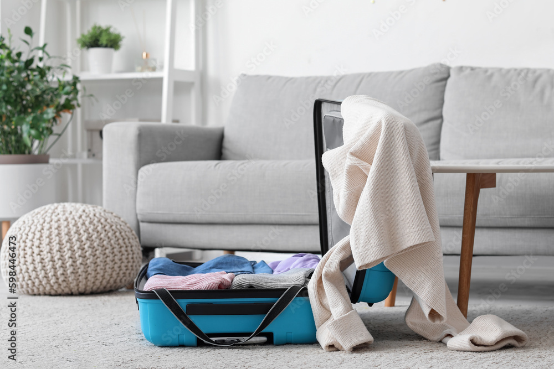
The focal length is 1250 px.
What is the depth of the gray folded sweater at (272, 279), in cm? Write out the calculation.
Edge pixels: (230, 286), (310, 277)
Physical size: about 24.3 cm
Size in the image = sqrt((310 - 230)^2 + (286 - 277)^2) = 81 px
Distance from the camera = focal length * physical size / size in the image = 1250 * 24.3 / 81 = 375.0 cm
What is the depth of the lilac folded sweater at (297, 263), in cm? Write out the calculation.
Edge pixels: (269, 266), (320, 258)
Physical size: about 16.8 cm
Size in the image = sqrt((320 - 269)^2 + (266 - 258)^2) = 52 px
Distance from the camera = focal length * physical size / size in the image = 1250 * 16.8 / 52 = 403.8 cm
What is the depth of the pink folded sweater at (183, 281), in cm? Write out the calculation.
Edge pixels: (145, 284), (233, 279)
Physical size: about 26.6 cm
Size in the image = sqrt((233 - 145)^2 + (284 - 279)^2) = 88 px
Distance from the camera = focal length * physical size / size in the image = 1250 * 26.6 / 88 = 377.8 cm
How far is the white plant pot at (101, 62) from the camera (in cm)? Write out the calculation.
Edge pixels: (87, 51), (115, 51)
Physical size: about 13.4 cm
Size in the image = 115 - 87 = 28 px
Distance from the camera = focal length * physical size / size in the image = 1250 * 13.4 / 28 = 598.2 cm
